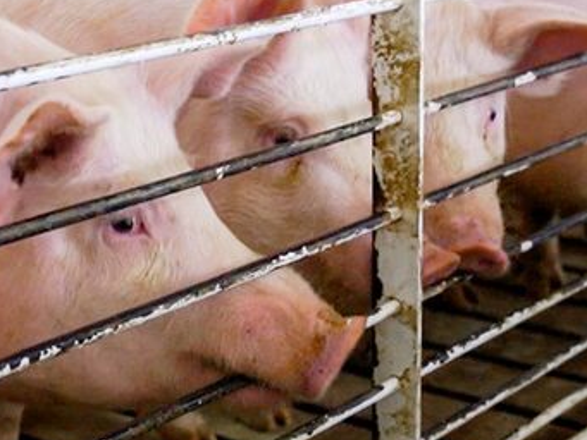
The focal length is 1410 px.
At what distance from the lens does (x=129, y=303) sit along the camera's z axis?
2014 millimetres

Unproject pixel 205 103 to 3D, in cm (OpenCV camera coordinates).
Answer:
(-16, -21, 258)

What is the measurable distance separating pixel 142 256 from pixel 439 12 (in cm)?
109

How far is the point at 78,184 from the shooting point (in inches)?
77.7

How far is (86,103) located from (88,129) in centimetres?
13

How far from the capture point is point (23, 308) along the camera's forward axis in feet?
6.64

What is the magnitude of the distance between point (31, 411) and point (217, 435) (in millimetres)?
412

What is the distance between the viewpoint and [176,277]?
2029mm

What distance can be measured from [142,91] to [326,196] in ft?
1.59

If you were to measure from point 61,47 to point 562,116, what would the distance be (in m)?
1.28

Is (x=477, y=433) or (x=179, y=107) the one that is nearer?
(x=179, y=107)

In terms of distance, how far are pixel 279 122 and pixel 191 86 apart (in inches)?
10.6

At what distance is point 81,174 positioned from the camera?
1977mm

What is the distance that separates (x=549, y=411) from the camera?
8.18ft

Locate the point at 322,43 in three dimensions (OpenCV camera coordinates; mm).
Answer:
(54, -327, 2618)

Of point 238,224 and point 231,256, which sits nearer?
point 231,256

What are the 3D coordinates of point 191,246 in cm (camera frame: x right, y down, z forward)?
(-15, 4, 205)

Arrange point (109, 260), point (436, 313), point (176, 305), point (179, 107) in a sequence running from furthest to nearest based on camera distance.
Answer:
point (436, 313), point (179, 107), point (109, 260), point (176, 305)

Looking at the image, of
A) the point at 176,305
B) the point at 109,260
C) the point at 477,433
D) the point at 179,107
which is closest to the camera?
the point at 176,305

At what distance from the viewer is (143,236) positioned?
2.03 m

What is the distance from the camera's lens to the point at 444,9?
2865 millimetres

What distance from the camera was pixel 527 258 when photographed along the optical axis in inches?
149
